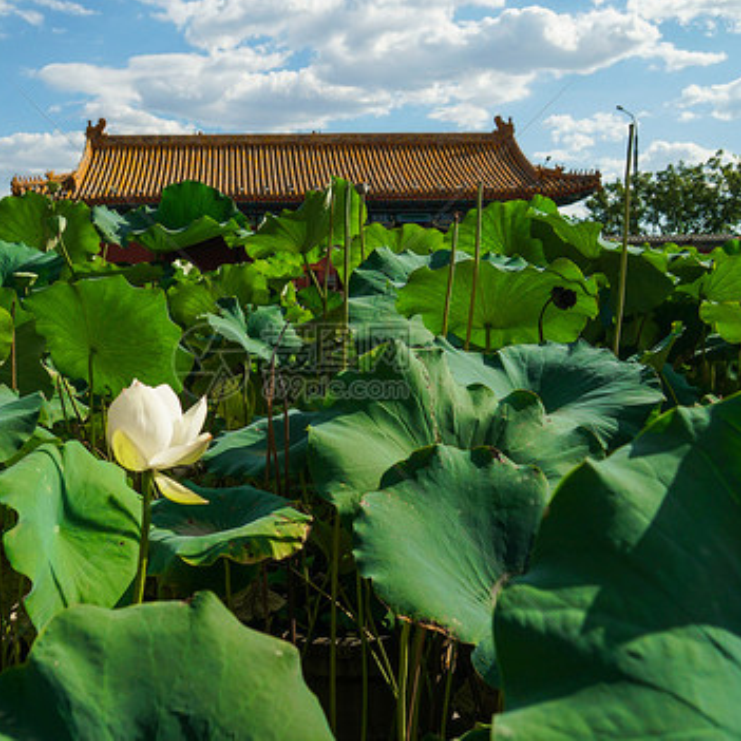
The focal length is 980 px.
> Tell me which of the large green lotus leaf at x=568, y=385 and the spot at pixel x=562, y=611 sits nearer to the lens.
spot at pixel x=562, y=611
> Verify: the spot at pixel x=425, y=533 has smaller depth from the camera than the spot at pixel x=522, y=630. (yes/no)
No.
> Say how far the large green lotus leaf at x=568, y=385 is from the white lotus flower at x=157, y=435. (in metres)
1.08
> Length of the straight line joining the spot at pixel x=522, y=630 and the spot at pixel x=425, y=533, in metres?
0.46
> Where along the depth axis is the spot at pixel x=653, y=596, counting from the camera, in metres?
1.00
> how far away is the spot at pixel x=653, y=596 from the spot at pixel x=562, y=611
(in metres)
0.10
